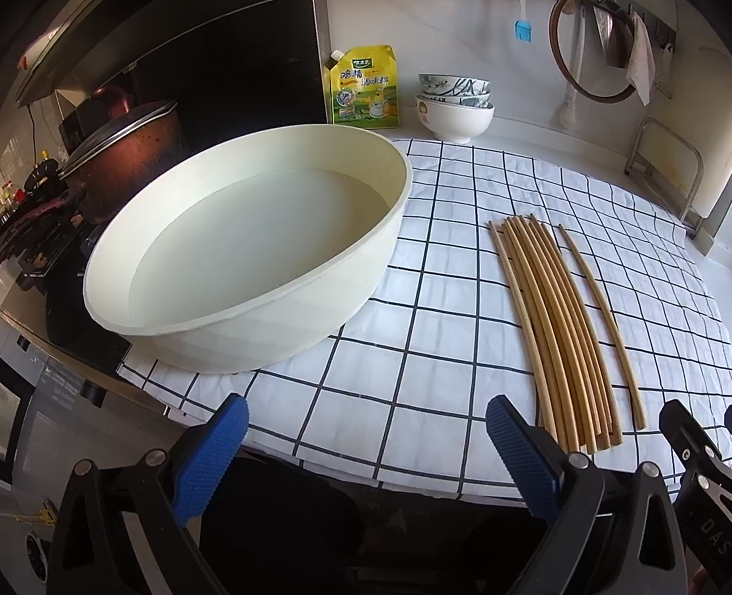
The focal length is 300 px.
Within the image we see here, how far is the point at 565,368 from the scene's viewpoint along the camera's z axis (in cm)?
17.1

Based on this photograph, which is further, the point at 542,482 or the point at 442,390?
the point at 442,390

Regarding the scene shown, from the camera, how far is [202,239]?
25.9cm

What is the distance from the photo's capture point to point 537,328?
196mm

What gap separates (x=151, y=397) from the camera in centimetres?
17.4

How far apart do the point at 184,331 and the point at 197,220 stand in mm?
220

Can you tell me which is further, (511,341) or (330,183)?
(330,183)

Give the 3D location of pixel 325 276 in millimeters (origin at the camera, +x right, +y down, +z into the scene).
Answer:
(-19, -10, 137)

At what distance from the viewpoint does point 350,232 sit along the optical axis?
0.24 m

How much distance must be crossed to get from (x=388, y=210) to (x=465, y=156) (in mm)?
215

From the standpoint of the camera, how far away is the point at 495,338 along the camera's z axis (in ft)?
0.65

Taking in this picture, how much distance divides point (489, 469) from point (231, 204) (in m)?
0.34

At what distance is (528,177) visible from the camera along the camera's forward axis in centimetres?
35.5

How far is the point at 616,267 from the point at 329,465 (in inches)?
13.35

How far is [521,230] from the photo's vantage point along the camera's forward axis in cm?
26.6

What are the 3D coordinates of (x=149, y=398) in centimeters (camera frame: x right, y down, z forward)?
(-16.7, 7.4, 17.3)

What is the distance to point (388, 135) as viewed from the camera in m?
0.48

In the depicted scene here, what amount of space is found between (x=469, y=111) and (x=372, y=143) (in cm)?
23.6

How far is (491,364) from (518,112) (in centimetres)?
54.3

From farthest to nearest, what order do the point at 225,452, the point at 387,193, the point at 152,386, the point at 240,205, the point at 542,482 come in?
the point at 240,205
the point at 387,193
the point at 152,386
the point at 225,452
the point at 542,482

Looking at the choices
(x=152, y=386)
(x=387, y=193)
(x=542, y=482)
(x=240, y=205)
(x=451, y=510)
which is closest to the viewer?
(x=542, y=482)

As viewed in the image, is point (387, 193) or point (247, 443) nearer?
point (247, 443)

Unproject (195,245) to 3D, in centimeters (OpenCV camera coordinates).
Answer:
(-16.6, -5.3, 25.3)
